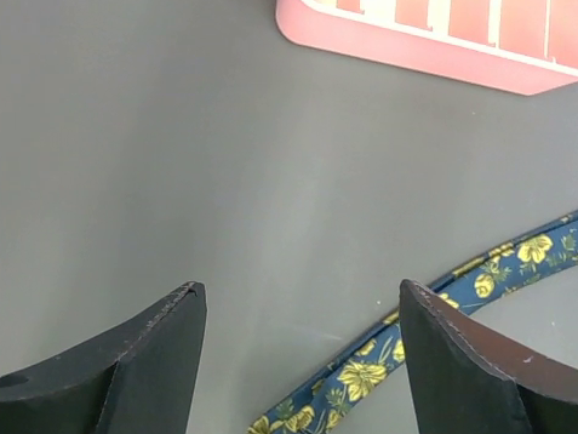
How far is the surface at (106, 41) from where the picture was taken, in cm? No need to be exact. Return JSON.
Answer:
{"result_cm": 39}
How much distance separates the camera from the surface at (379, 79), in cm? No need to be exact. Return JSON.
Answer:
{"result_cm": 45}
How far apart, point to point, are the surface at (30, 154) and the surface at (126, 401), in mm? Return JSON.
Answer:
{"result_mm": 345}
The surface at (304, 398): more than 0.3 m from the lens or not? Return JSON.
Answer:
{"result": true}
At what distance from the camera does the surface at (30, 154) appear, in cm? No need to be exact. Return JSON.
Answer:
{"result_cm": 37}
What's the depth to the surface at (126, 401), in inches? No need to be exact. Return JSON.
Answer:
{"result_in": 3}
